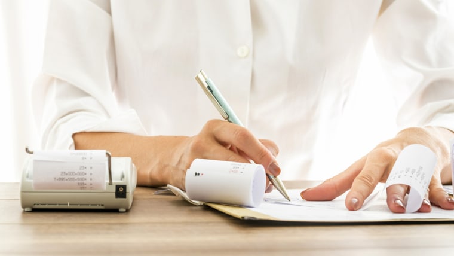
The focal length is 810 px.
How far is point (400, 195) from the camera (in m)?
0.611
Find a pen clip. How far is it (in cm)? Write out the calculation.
Location: (209, 93)
Opposite edges: (198, 72), (226, 119)
Span in the image = √((226 - 198)² + (119 - 72)²) = 55 px
Real span ≈ 4.3 cm
Distance from the camera = focal length · real span / span in the image = 810 · 4.3 / 55 = 63.3 cm
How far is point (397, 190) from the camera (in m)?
0.614
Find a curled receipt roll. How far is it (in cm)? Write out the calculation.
Location: (226, 182)
Opposite edges: (186, 178), (264, 186)
Span in the image = √((264 - 186)² + (186 - 178)²) = 78 px
Real span ≈ 5.9 cm
Distance from the camera = focal length · real span / span in the image = 810 · 5.9 / 78 = 61.3 cm
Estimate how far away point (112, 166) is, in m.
0.598
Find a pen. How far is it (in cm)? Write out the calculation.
Location: (230, 118)
Opposite edges: (199, 72), (288, 200)
Span in the image = √((288 - 199)² + (200 - 72)²) = 156 px
Real span ≈ 12.7 cm
Distance from the camera = focal length · real span / span in the image = 810 · 12.7 / 156 = 65.9 cm
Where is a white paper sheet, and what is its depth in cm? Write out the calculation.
Location: (69, 170)
Opposite edges: (33, 170), (106, 169)
Span in the image = √((106 - 33)² + (170 - 169)²) = 73 px
Real span ≈ 5.2 cm
Distance from the camera = focal length · real span / span in the image = 810 · 5.2 / 73 = 57.7 cm
